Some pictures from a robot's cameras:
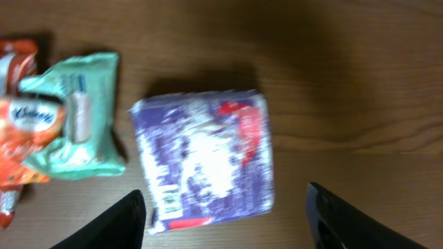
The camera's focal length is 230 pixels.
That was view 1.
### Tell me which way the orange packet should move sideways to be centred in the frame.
right

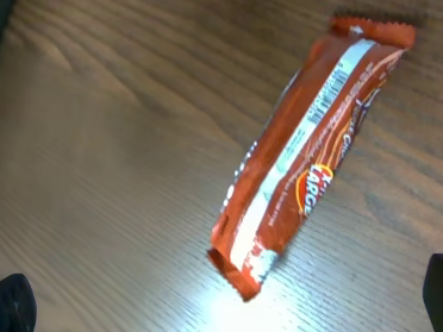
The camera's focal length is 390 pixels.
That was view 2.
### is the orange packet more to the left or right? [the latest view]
right

